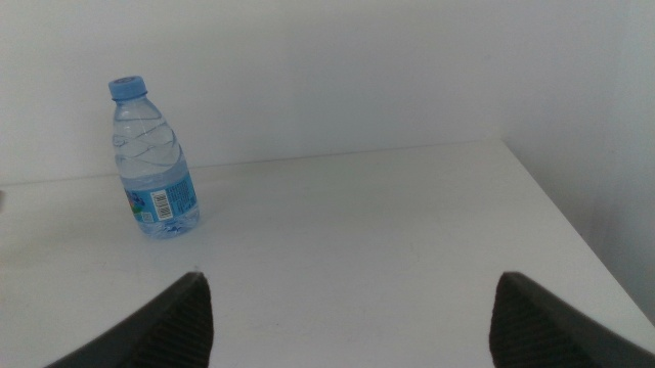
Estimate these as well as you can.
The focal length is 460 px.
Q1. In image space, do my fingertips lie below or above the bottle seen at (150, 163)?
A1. below

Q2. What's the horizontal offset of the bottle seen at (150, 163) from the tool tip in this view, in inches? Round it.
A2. left by 7 in

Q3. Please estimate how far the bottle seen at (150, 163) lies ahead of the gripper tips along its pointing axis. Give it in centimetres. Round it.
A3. 34 cm

